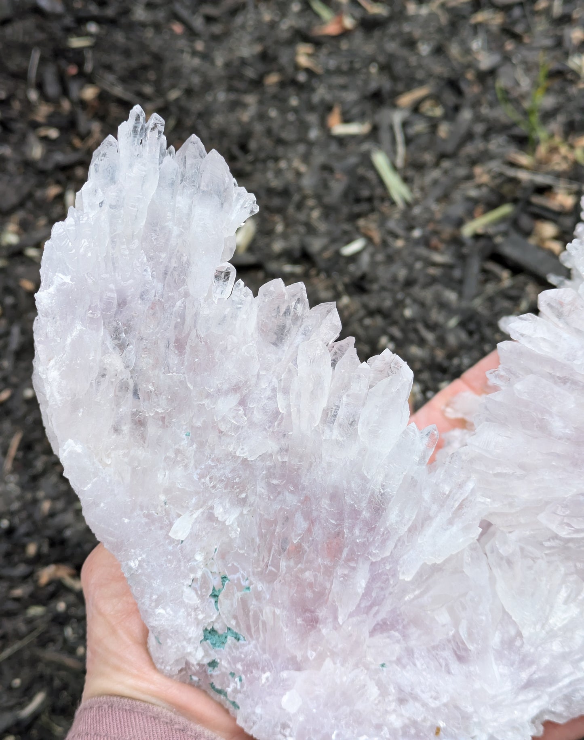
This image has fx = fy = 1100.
<question>Which of the green mineral inclusion at (220, 637) and the green plant sprout is the physically bigger object?</question>
<answer>green plant sprout</answer>
<question>What is the maximum extent of the wood chip at (336, 26), in centimetres? Leave out the unit.</question>
<answer>2.3</answer>
<question>whats closer to the camera the green plant sprout or the green mineral inclusion at (220, 637)</question>
<answer>green mineral inclusion</answer>
<question>Estimate the distance that separates the green plant sprout at (529, 108) and the wood chip at (336, 26). (in centimetres) Leave out the unit.</question>
<answer>10.8</answer>
<question>Where along the depth axis is the wood chip at (336, 26), counting from the camera, in centimetres? Leave out the unit.</question>
<answer>56.4</answer>
